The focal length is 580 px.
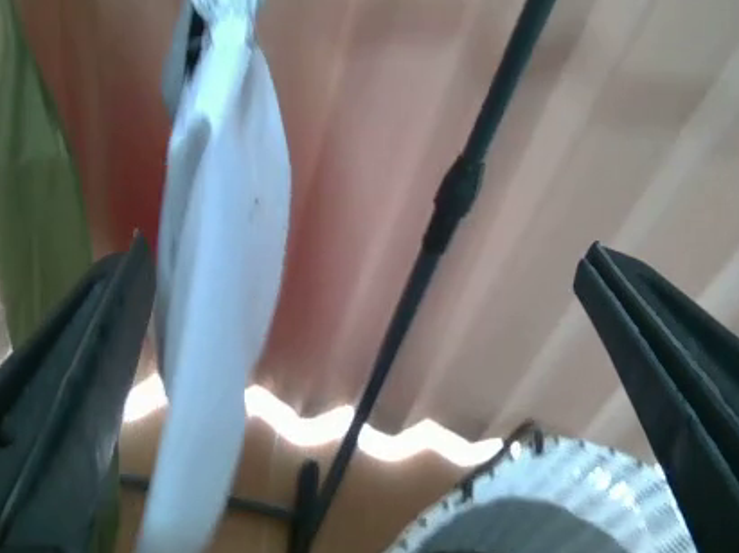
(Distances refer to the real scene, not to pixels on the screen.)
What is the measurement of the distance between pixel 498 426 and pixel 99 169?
35.86 inches

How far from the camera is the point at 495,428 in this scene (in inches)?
48.74

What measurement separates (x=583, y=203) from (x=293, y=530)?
27.82 inches

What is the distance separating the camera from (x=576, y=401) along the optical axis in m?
1.164

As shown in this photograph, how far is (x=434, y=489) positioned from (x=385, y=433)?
0.473 feet

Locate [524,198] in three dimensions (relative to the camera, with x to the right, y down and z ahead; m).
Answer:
(0.232, -0.118, 0.900)

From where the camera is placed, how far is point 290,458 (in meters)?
1.081

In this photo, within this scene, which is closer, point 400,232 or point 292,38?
point 292,38

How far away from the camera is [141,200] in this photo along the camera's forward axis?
840mm

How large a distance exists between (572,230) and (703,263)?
0.706ft

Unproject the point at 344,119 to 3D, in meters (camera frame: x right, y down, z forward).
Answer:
(-0.035, -0.213, 0.793)

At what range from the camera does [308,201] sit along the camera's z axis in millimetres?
880

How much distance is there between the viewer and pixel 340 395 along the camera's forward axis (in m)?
1.197

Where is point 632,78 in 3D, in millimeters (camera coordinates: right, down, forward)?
(339, -258, 782)

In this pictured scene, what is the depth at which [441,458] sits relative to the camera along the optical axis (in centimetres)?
121.3

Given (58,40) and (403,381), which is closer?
(58,40)

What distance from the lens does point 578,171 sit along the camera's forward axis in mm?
870

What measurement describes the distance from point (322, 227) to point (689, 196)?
54.4cm

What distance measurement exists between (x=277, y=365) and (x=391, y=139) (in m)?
0.529

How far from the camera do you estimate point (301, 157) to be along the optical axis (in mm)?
823
